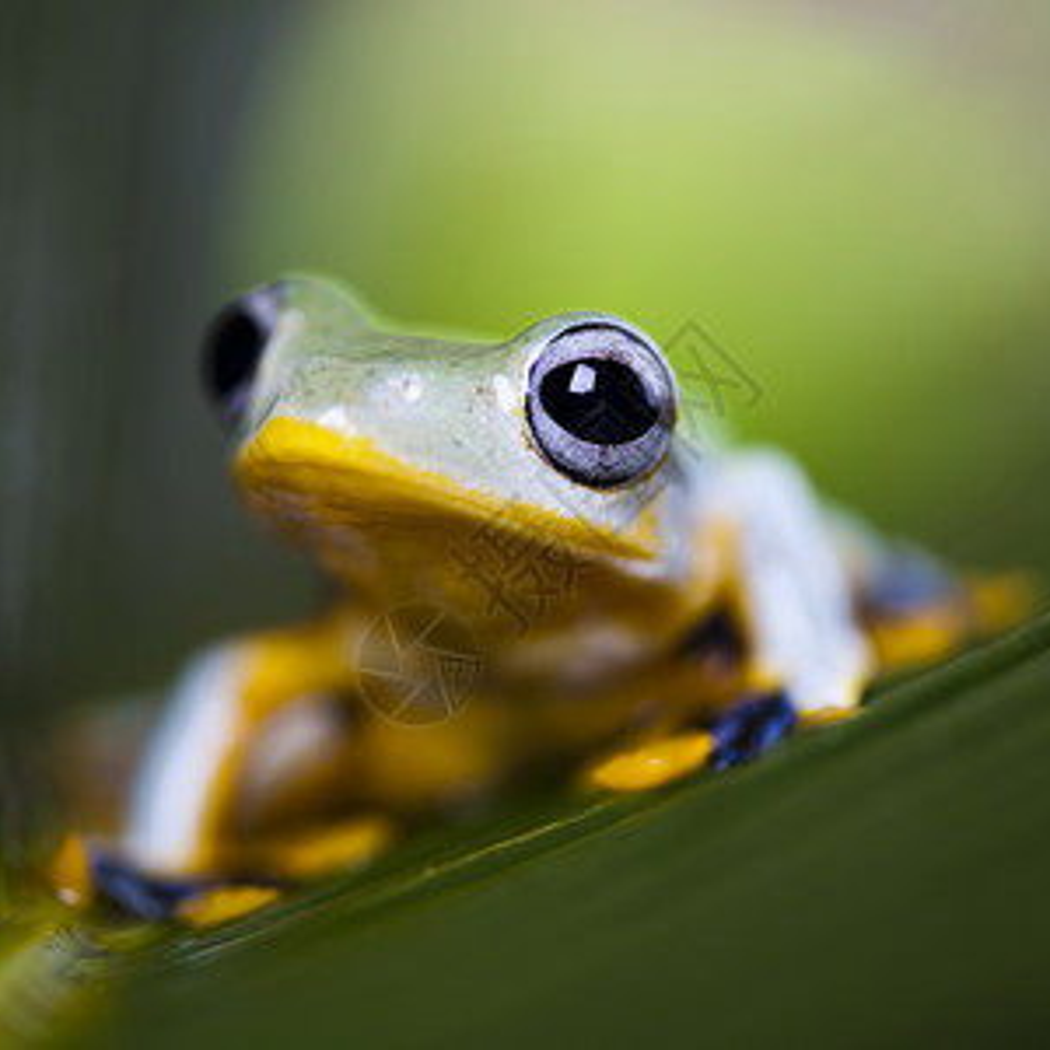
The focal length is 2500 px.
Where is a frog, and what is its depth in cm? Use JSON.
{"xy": [498, 593], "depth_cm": 10.7}
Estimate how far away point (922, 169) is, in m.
0.13
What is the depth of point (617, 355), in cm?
9.5
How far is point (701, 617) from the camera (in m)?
0.12
